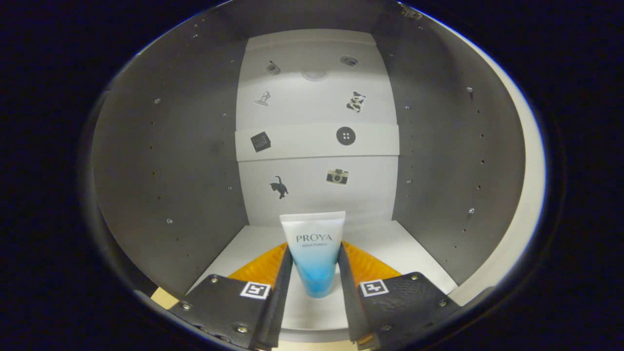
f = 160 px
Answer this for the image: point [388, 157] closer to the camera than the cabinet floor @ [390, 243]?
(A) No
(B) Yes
(A)
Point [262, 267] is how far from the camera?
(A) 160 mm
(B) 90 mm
(B)
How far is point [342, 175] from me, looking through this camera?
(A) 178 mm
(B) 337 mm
(B)
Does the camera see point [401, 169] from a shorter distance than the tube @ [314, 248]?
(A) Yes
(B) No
(B)
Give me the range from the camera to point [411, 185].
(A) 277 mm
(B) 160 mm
(A)
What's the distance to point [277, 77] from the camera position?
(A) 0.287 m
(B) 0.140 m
(A)
